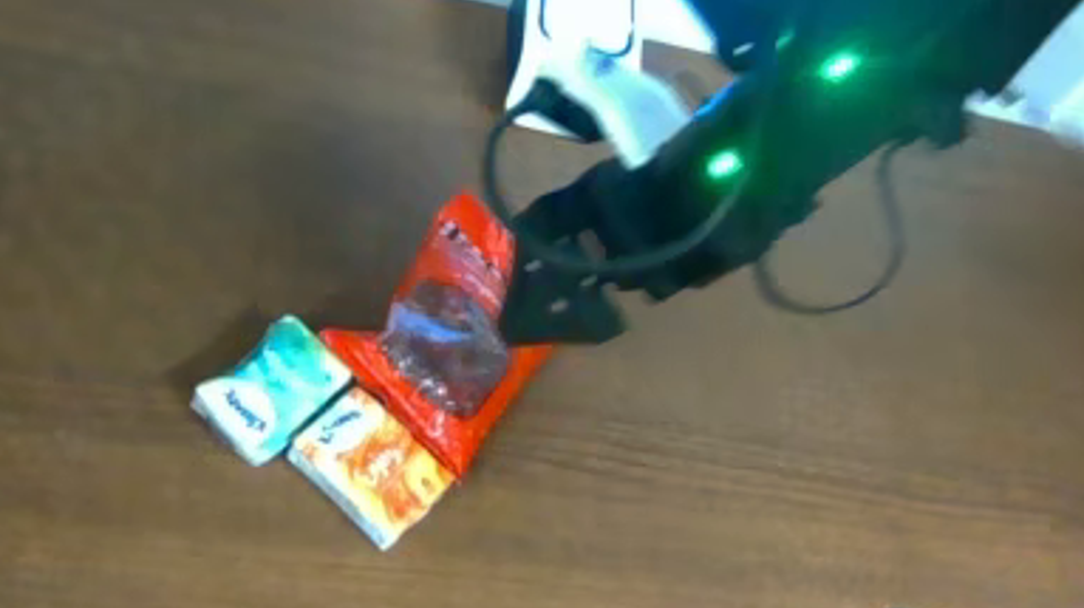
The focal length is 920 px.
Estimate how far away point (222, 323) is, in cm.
54.0
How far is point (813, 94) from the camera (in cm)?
32.6
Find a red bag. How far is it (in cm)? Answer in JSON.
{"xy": [437, 366], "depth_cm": 52.0}
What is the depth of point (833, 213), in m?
0.733
